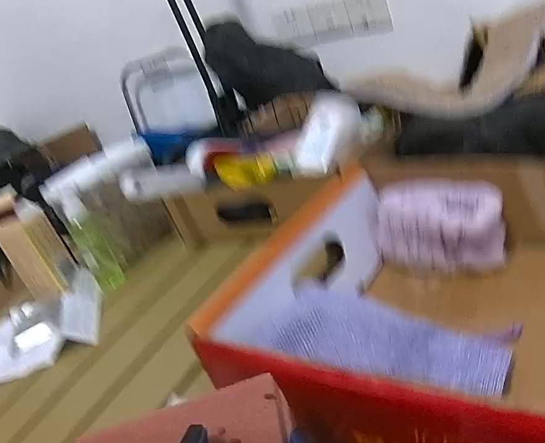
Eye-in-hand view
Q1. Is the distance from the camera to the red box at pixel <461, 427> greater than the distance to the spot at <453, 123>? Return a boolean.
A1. false

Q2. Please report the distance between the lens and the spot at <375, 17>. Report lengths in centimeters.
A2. ~85.5 cm

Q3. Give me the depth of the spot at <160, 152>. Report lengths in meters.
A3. ~1.081 m

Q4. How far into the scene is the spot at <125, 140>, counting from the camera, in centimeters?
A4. ~132.3 cm

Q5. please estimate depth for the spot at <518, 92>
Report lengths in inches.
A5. ~16.2 in

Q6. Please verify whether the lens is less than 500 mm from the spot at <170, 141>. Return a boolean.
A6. false

